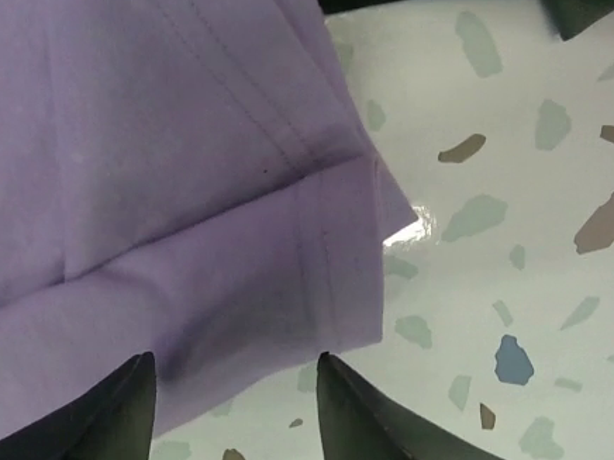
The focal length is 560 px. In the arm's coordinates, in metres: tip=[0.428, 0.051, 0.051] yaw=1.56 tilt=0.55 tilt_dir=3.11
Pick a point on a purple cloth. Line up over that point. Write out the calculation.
Purple cloth: pixel (123, 100)
Spot straight below the gripper: (234, 355)
Gap right in the picture ≈ -0.024 m
Gap up in the picture ≈ 0.068 m
Picture right, in the arm's axes = (cos(yaw), sin(yaw)) = (cos(1.56), sin(1.56)) = (0.011, 1.000)
Picture up, in the arm's axes = (-sin(yaw), cos(yaw)) = (-1.000, 0.011)
Move = gap right × picture right + gap up × picture up = -0.024 × (0.011, 1.000) + 0.068 × (-1.000, 0.011) = (-0.068, -0.023) m
Goal = tip + move = (0.428, 0.051) + (-0.068, -0.023) = (0.360, 0.028) m
Length of the move = √((-0.068)² + (-0.023)²) = 0.072 m
Already lined up (within 0.02 m)? 0.072 ≥ 0.02, so no
